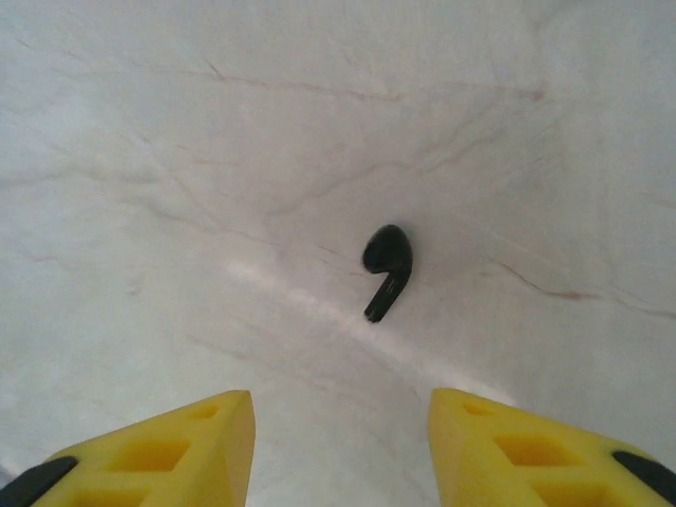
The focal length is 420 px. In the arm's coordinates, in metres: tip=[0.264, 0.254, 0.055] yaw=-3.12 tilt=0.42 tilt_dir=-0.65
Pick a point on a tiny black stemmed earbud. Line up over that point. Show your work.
Tiny black stemmed earbud: pixel (388, 269)
Spot straight below the gripper: (386, 334)
Gap right in the image ≈ 0.003 m
Gap up in the image ≈ 0.024 m
Image right, in the arm's axes = (cos(yaw), sin(yaw)) = (cos(-3.12), sin(-3.12)) = (-1.000, -0.022)
Image up, in the arm's axes = (-sin(yaw), cos(yaw)) = (0.022, -1.000)
Move = gap right × image right + gap up × image up = 0.003 × (-1.000, -0.022) + 0.024 × (0.022, -1.000) = (-0.002, -0.024) m
Target = tip + move = (0.264, 0.254) + (-0.002, -0.024) = (0.262, 0.230) m
Distance to move = √((-0.002)² + (-0.024)²) = 0.024 m
Lined up to begin with (within 0.02 m)? 0.024 ≥ 0.02, so no
